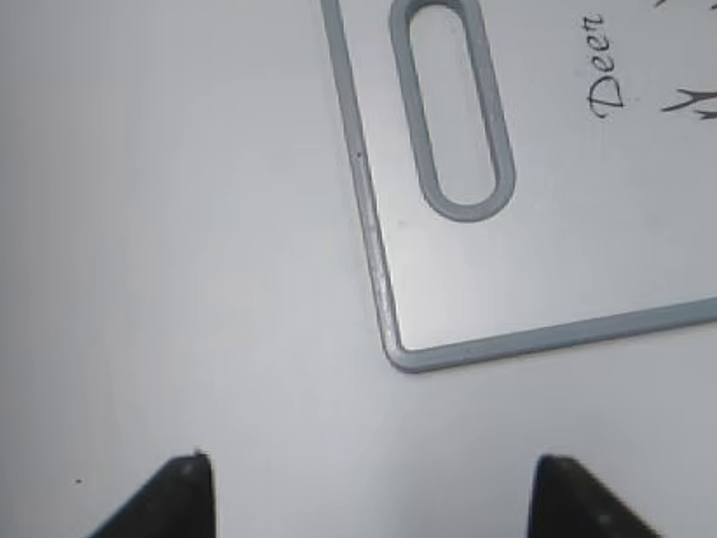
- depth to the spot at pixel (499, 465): 34.1 cm.
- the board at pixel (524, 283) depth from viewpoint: 35.1 cm.
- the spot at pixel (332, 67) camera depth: 38.2 cm.
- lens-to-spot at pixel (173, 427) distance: 35.5 cm.
